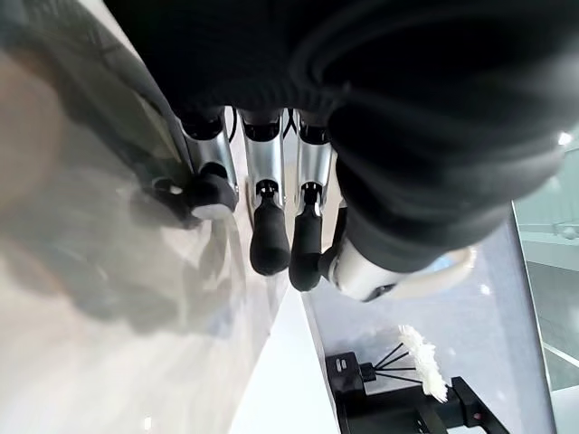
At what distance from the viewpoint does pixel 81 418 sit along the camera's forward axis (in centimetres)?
6.4

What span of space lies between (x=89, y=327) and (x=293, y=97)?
73 mm

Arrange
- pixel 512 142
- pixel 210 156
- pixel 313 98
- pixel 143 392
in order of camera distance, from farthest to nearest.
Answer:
pixel 210 156 > pixel 143 392 > pixel 313 98 > pixel 512 142

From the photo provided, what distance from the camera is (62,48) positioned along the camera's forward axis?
0.071 m

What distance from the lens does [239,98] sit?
0.070m

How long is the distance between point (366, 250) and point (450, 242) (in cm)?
2.0

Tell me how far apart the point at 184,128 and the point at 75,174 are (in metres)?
0.049

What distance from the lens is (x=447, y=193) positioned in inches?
1.98

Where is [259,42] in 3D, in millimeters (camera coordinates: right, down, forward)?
(-7, -36, 53)

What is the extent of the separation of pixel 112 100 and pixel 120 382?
0.082 meters

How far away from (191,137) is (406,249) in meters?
0.091

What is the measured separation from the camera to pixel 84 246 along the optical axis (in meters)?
0.069

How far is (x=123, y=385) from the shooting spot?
0.254 feet

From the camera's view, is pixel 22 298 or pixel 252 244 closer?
pixel 22 298

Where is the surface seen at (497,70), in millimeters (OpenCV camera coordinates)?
(26, -22, 37)

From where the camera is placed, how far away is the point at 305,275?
127 millimetres

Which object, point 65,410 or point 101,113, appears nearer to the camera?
point 65,410

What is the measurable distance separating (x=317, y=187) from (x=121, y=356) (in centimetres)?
10.2

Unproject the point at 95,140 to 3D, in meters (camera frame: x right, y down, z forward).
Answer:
(-0.055, -0.026, 0.077)

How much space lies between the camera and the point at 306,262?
127 millimetres

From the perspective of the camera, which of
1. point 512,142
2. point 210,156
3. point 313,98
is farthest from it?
point 210,156

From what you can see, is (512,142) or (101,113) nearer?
(512,142)

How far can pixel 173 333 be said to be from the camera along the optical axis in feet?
0.332
